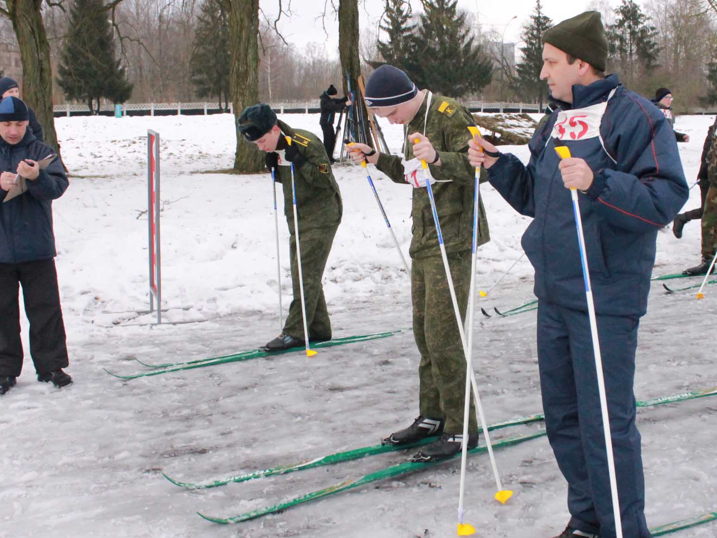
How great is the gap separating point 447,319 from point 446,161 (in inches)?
31.7

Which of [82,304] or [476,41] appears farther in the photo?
[476,41]

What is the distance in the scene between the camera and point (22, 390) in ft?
17.4

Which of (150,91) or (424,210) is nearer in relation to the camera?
(424,210)

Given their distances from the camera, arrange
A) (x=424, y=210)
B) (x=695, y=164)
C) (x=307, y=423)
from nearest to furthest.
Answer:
(x=424, y=210), (x=307, y=423), (x=695, y=164)

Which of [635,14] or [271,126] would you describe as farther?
[635,14]

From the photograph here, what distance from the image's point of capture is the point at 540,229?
2.76 metres

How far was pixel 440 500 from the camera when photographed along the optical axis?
137 inches

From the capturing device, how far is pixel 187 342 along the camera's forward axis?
21.5 feet

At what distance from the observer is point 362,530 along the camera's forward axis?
128 inches

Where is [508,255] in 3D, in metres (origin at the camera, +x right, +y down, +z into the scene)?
(1.88, -0.17, 9.44)

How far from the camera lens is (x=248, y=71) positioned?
47.1ft

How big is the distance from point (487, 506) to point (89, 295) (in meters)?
5.49

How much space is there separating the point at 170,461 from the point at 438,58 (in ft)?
127

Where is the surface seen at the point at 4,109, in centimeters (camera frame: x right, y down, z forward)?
(-225, -102, 501)

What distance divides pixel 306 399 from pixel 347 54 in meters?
12.0

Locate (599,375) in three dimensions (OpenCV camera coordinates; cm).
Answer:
(78, 35, 242)

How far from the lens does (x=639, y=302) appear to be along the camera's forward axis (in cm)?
256

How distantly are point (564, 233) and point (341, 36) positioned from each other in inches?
551

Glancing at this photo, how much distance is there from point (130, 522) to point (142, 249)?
5779mm

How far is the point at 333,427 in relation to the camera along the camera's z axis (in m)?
4.49

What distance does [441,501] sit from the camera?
3.47 metres

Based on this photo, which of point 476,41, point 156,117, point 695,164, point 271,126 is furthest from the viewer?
point 476,41
